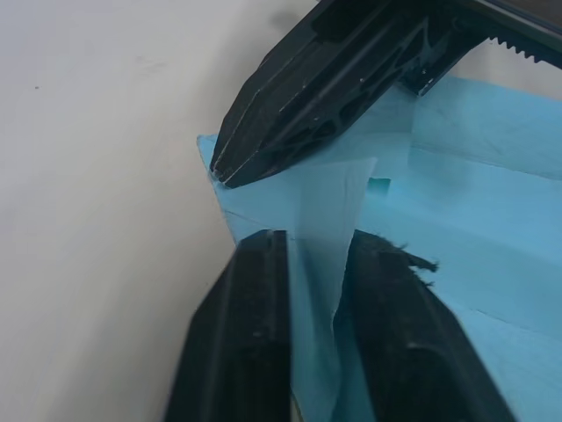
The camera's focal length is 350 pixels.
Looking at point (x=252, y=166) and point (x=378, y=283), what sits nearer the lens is point (x=378, y=283).
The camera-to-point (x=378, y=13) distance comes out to 3.6in.
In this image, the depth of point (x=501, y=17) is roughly 3.2in.
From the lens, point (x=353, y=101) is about 3.8in away.
